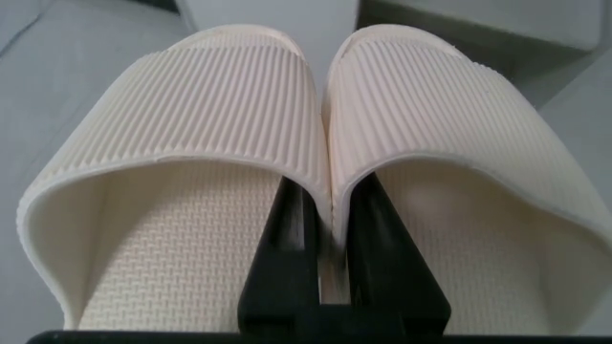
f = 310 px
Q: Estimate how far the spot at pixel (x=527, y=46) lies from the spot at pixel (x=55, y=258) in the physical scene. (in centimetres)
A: 48 centimetres.
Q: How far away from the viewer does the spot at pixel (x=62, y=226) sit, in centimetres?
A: 11 centimetres.
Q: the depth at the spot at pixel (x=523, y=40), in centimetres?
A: 36 centimetres.
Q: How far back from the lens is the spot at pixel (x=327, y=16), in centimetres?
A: 40 centimetres.
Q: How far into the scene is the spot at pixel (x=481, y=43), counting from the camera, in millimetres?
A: 393 millimetres.
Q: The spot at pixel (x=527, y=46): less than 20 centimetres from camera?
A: No.
